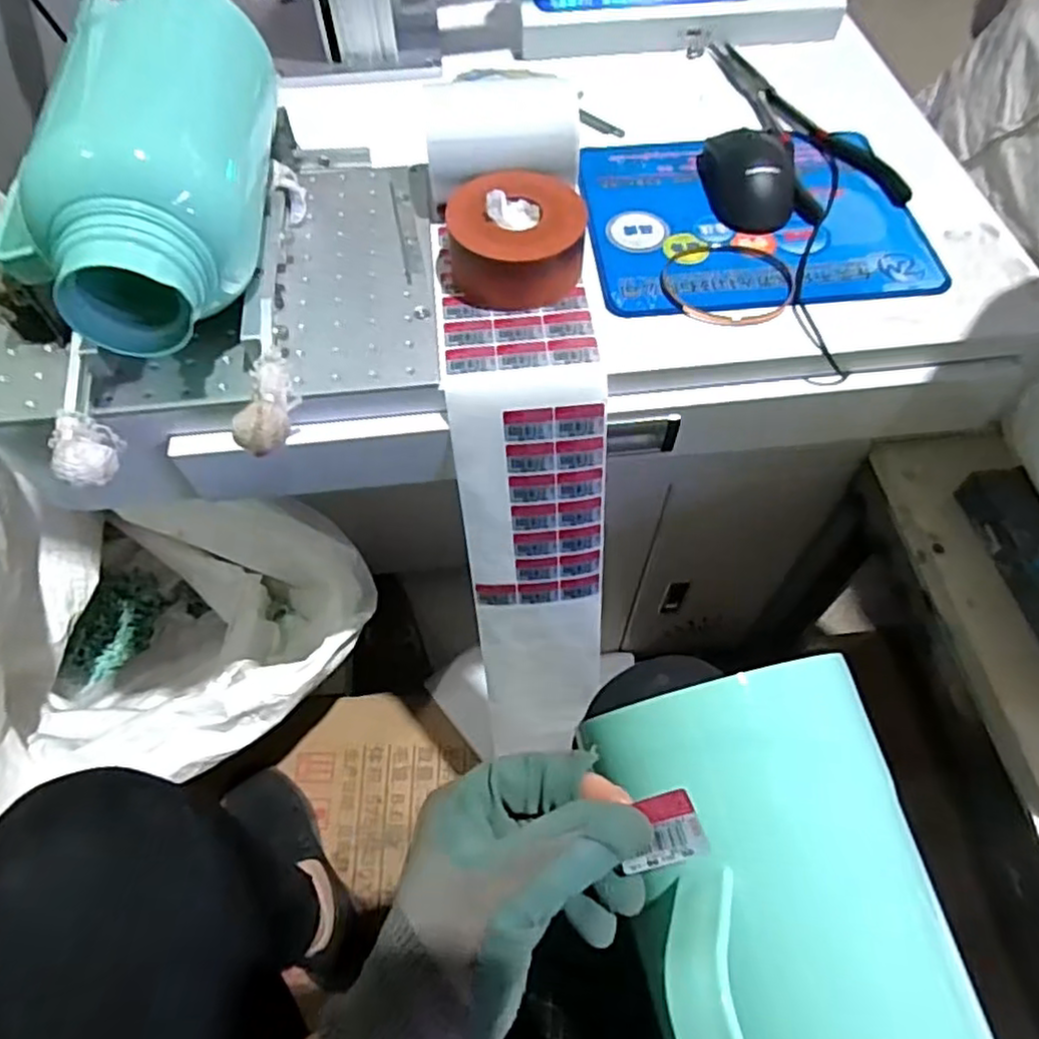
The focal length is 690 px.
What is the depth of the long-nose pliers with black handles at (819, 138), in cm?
62.5
